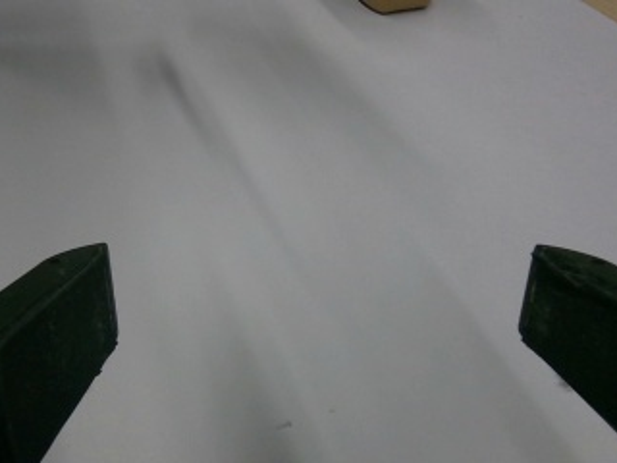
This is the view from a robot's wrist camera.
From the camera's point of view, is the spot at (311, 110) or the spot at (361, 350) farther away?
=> The spot at (311, 110).
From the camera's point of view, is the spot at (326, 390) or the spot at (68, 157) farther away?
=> The spot at (68, 157).
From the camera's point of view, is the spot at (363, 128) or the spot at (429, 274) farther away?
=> The spot at (363, 128).
